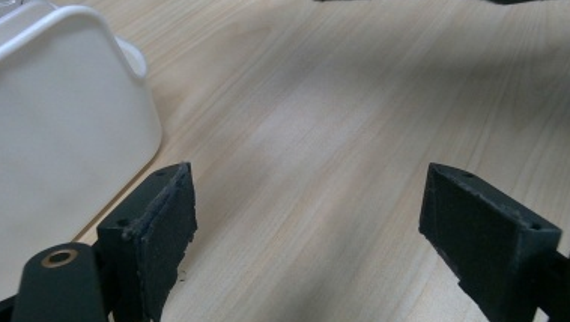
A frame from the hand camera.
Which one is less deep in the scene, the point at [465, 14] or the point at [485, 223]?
the point at [485, 223]
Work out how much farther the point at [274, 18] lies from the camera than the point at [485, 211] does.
0.164 meters
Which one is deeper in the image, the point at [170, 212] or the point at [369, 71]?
the point at [369, 71]
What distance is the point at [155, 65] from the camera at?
0.210 meters
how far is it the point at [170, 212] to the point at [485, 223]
0.072 meters
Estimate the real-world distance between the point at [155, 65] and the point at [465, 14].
0.224 meters
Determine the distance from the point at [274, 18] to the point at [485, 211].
0.206 meters
